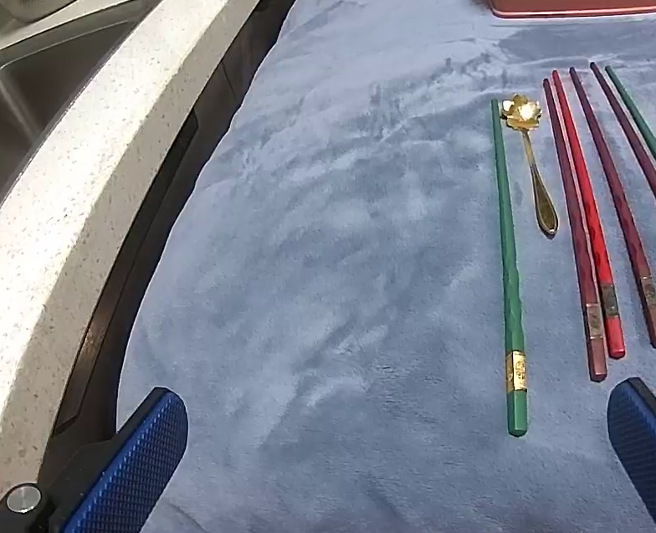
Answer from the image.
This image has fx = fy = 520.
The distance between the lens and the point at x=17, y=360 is 24.3 cm.
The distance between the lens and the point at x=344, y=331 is 26.9 cm.
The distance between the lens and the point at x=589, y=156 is 29.6 cm.
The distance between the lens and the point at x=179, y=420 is 11.2 cm.
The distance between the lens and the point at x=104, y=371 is 30.7 cm.
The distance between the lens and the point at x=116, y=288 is 33.3 cm.
